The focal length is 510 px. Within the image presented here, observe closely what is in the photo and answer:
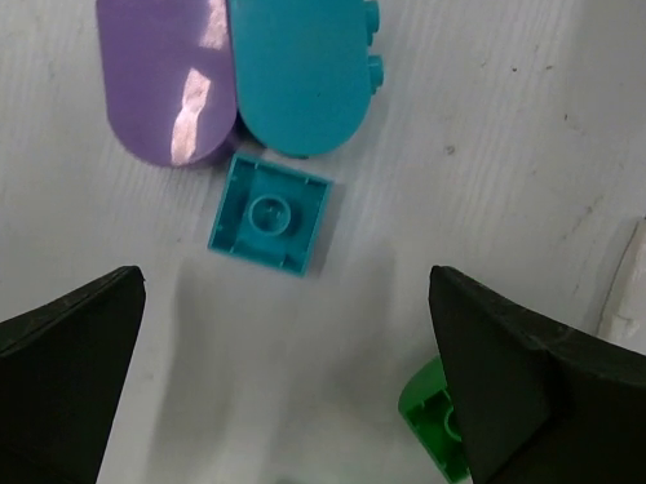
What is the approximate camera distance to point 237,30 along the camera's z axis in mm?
137

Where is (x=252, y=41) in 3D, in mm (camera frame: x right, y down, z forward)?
(-20, -56, 137)

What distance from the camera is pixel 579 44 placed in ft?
0.554

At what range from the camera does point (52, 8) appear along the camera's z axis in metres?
0.165

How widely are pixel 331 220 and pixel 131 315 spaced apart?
0.073 m

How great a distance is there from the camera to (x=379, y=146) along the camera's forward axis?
173 mm

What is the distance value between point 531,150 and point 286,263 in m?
0.092

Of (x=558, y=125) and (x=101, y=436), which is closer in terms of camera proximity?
(x=101, y=436)

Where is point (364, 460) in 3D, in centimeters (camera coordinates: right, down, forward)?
(1.5, 8.0, 18.8)

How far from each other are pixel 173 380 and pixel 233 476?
1.68 inches

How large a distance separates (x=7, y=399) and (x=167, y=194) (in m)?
0.102

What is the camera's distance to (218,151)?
14.9 centimetres

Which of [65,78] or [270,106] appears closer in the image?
[270,106]

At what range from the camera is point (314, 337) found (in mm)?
181

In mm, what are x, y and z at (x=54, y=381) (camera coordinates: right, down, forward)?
(-53, 27, 97)

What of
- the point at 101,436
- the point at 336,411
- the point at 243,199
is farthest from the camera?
the point at 336,411

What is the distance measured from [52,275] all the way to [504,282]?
160mm

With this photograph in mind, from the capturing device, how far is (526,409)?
0.086m

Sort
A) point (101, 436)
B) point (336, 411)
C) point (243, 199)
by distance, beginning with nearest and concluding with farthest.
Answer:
1. point (101, 436)
2. point (243, 199)
3. point (336, 411)

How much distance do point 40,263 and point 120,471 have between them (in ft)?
0.271

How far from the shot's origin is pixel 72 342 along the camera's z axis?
0.342 ft

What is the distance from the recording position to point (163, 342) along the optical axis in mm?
181
